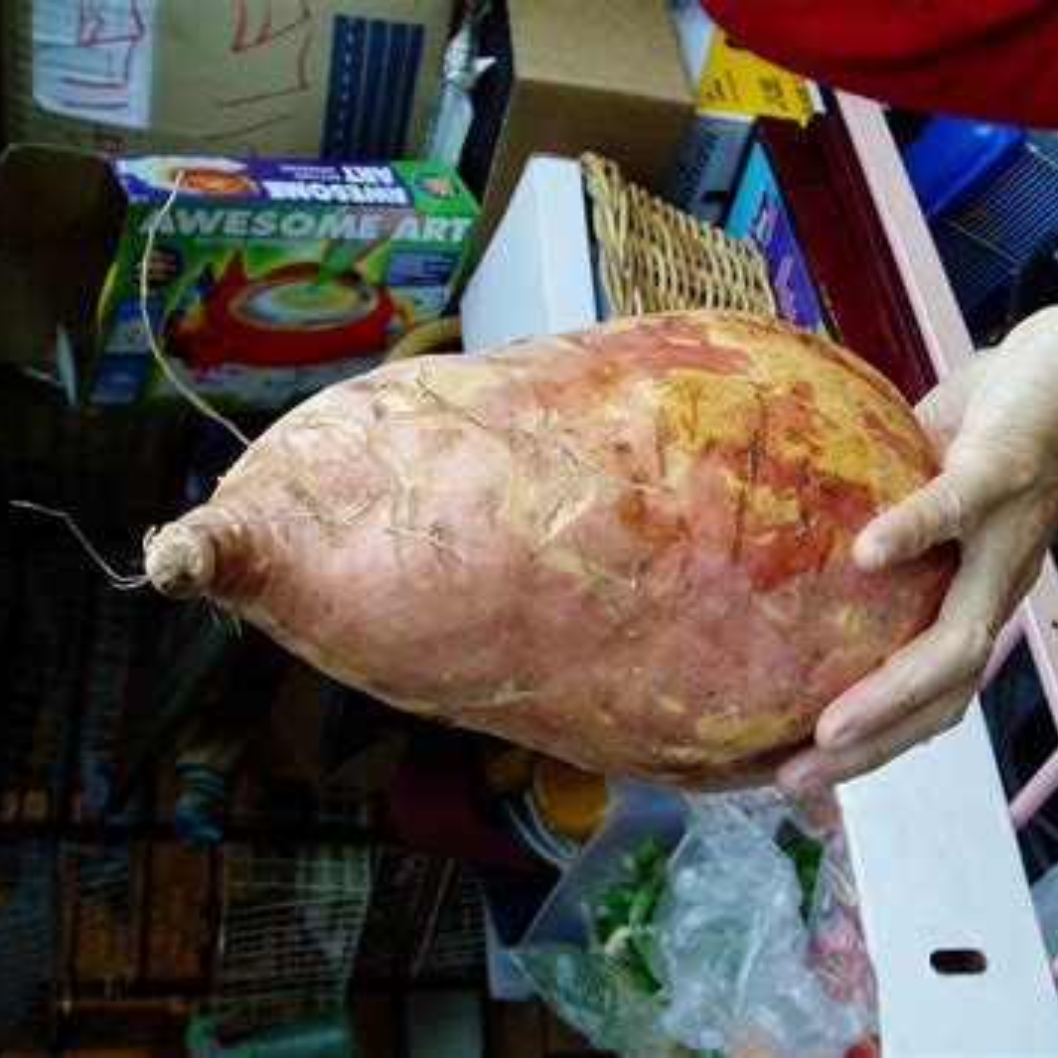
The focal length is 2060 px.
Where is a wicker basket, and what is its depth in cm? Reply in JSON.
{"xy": [666, 251], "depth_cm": 132.3}
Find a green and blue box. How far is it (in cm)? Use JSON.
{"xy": [269, 275], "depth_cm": 139.5}
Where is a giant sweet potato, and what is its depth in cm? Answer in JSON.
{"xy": [582, 537], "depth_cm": 78.1}
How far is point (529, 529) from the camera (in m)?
0.775
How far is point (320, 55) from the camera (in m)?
1.462
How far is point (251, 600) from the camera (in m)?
0.759
